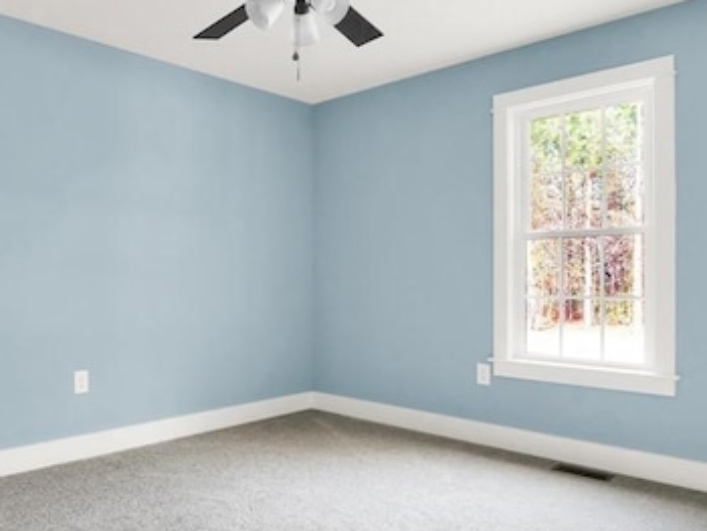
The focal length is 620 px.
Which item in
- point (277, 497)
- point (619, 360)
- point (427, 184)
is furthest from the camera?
point (427, 184)

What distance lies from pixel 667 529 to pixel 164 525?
214 cm

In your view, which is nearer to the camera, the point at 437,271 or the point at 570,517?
the point at 570,517

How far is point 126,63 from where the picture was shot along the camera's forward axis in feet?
12.4

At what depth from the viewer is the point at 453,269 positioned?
169 inches

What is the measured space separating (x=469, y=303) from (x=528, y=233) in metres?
0.58

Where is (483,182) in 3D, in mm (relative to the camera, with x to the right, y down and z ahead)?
(807, -525, 4134)

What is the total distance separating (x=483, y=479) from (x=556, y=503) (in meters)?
0.41

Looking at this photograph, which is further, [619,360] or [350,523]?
[619,360]

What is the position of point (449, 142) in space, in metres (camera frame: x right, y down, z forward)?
(0.62, -0.82, 4.31)

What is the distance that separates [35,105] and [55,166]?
0.35 m

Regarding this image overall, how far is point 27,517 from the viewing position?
257 centimetres

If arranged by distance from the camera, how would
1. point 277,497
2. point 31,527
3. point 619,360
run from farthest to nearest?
1. point 619,360
2. point 277,497
3. point 31,527

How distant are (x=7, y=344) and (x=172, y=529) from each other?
1469 mm

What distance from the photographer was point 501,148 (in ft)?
13.3

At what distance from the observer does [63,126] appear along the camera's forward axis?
347 centimetres

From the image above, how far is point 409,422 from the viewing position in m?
4.46

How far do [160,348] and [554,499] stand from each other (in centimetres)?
244

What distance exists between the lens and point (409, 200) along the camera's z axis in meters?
4.50

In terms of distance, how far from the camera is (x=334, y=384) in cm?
490

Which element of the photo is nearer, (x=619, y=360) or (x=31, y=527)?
(x=31, y=527)

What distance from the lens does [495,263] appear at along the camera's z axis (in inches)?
161

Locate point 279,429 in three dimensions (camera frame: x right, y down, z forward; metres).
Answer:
(-0.53, 1.15, 4.30)
